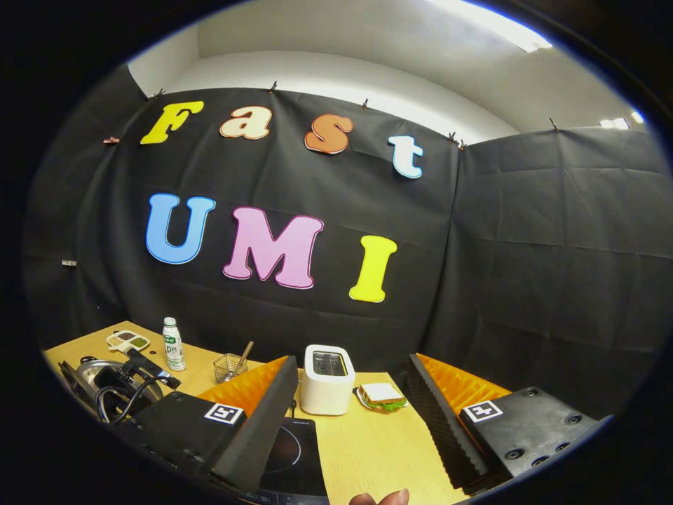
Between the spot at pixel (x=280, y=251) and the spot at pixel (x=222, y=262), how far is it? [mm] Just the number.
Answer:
259
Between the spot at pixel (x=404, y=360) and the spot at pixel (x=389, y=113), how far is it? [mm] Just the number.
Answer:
1590
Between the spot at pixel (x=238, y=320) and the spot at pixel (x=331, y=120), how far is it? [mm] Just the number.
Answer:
1201
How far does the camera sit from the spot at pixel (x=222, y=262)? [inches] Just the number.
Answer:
34.0
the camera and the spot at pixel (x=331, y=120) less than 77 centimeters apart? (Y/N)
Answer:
N.
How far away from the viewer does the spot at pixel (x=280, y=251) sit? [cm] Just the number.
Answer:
91.4
